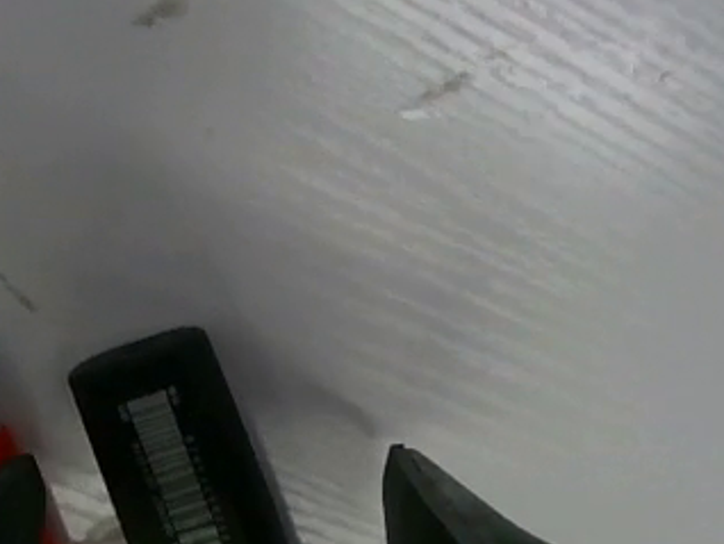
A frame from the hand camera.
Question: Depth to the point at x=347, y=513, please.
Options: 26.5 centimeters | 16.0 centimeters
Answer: 16.0 centimeters

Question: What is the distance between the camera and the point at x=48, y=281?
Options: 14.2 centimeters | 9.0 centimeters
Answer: 14.2 centimeters

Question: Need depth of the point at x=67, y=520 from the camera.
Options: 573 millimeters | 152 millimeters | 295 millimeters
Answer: 152 millimeters

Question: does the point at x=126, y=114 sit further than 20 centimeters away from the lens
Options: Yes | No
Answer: No

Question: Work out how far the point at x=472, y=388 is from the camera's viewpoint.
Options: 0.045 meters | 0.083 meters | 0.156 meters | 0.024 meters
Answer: 0.156 meters

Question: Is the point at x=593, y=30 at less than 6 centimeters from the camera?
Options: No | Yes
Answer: No

